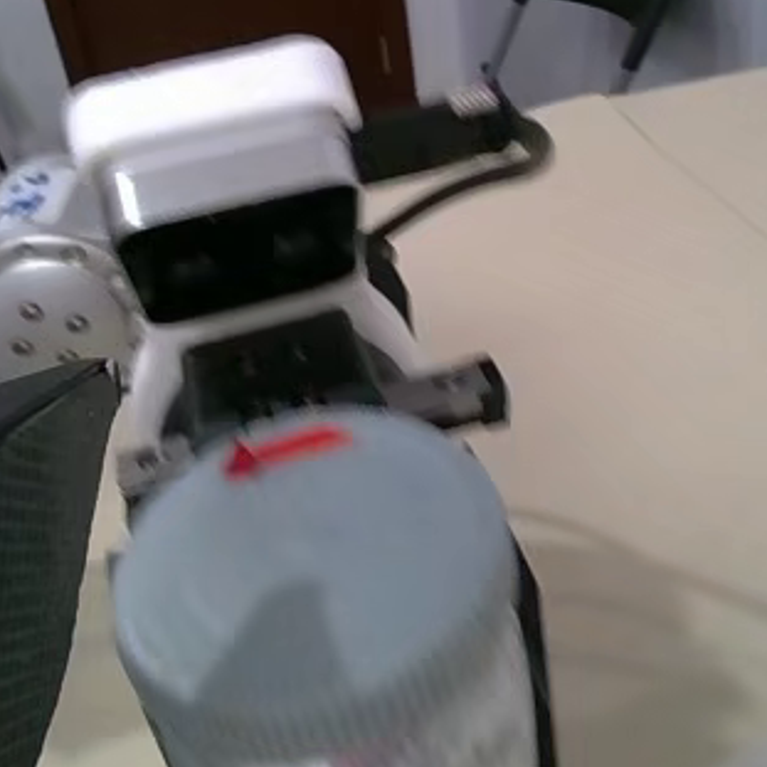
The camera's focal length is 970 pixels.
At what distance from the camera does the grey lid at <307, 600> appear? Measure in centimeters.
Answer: Looks like 11.3 centimeters.
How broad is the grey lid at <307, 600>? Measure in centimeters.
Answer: About 4.8 centimeters, judging by the image.
